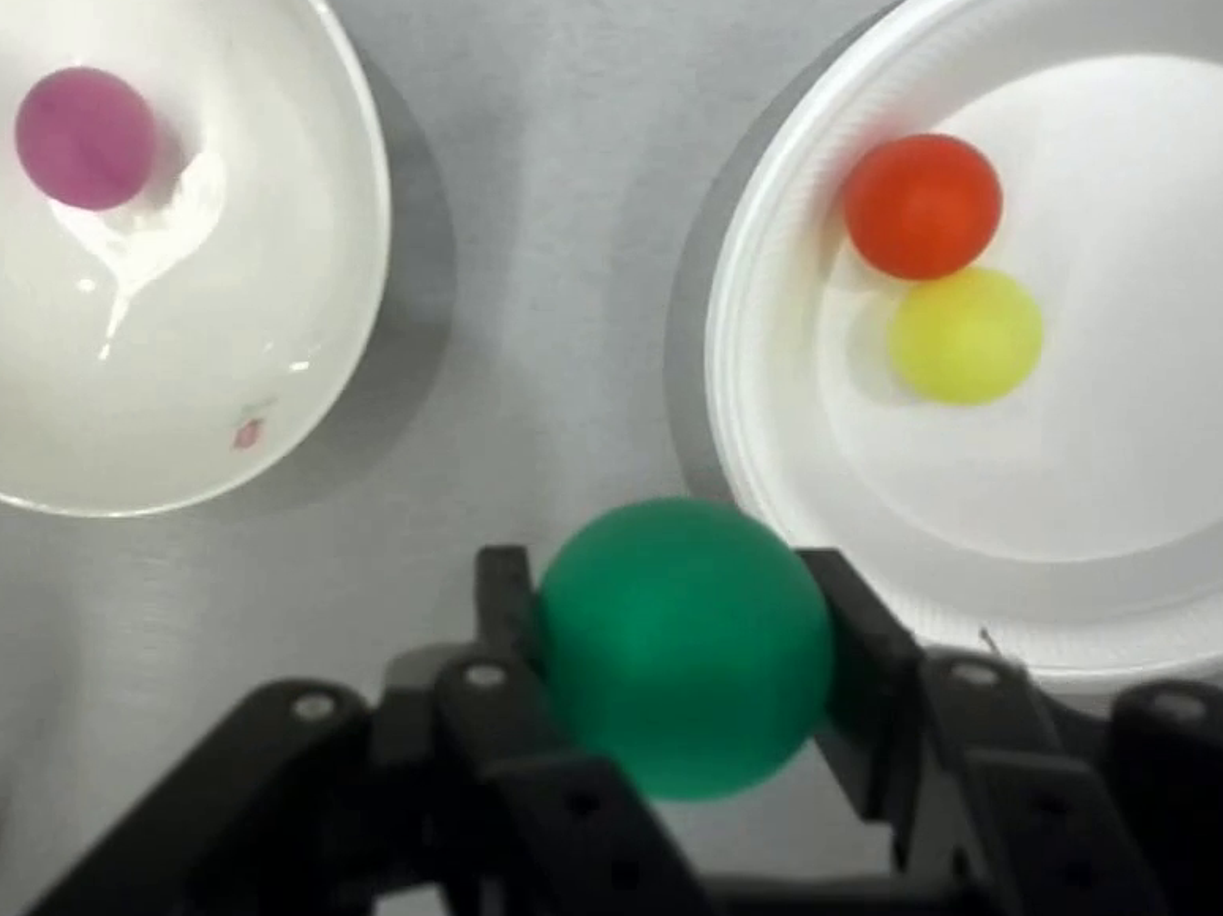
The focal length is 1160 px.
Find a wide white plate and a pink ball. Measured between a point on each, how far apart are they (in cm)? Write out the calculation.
Wide white plate: pixel (1179, 455), depth ~ 35.2 cm
Pink ball: pixel (89, 139), depth ~ 32.2 cm
Offset across the image ~ 33.3 cm
Depth offset = 35.2 - 32.2 = 3.0 cm
Total distance = sqrt(offset across the image**2 + depth offset**2) = sqrt(33.3**2 + 3.0**2) = 33.4 cm
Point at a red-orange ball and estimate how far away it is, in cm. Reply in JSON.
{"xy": [921, 206], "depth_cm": 30.4}
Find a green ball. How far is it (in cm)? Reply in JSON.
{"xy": [684, 653], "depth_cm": 14.0}
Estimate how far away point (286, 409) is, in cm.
32.1
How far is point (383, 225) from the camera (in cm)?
28.6
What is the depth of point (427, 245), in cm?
36.4
